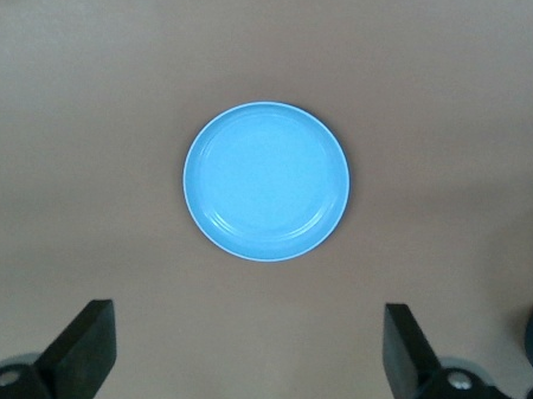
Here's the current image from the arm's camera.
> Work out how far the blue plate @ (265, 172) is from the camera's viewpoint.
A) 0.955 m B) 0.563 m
B)
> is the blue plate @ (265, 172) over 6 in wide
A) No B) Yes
B)
